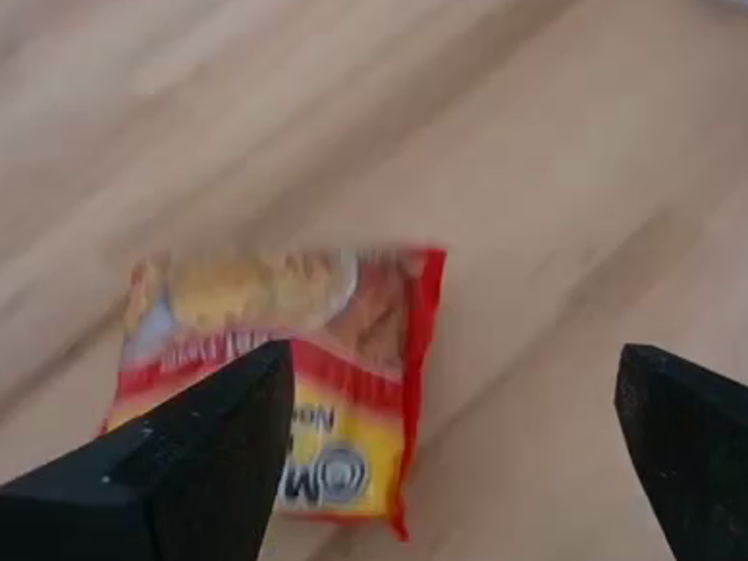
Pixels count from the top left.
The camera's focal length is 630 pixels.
The gap from the gripper tips to the packet at (347, 301) is around 15 cm.
